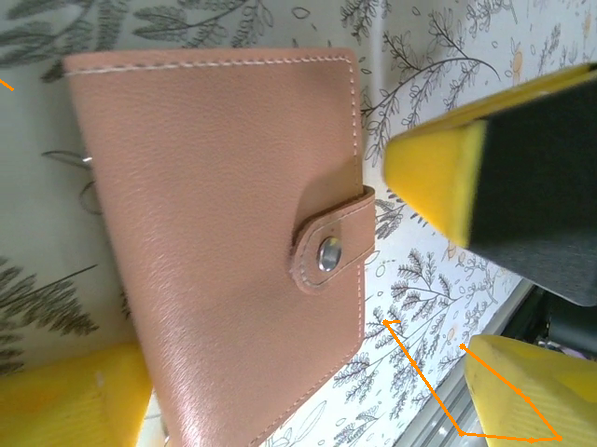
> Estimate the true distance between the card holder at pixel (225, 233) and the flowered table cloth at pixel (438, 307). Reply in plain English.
approx 7 inches
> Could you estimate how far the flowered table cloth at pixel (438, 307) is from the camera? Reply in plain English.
I'd estimate 9 inches.
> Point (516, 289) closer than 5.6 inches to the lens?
No.
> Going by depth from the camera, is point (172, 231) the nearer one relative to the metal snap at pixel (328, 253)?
Yes.
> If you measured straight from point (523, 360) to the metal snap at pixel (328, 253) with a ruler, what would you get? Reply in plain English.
approx 2 inches
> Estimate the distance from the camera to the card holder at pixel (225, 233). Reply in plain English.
3 inches from the camera.
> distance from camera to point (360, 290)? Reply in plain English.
About 5 inches.
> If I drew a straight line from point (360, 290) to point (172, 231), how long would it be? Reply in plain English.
Best guess: 3 inches.
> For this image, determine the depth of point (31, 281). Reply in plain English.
The depth is 3 inches.
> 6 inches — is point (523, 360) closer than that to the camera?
Yes.
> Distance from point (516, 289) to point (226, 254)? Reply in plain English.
About 13 inches apart.
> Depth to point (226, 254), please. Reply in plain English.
It's roughly 3 inches from the lens.
